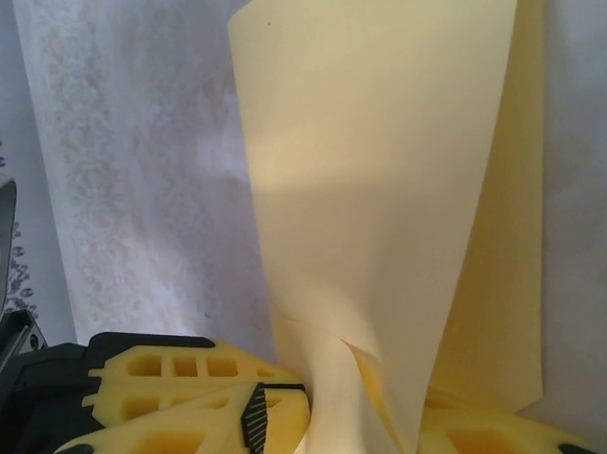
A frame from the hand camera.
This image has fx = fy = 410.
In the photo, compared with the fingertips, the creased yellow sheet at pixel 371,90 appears higher.
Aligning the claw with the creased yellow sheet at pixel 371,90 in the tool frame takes 11 mm right and 64 mm up.
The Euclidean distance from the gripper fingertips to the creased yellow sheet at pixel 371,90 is 73 mm.
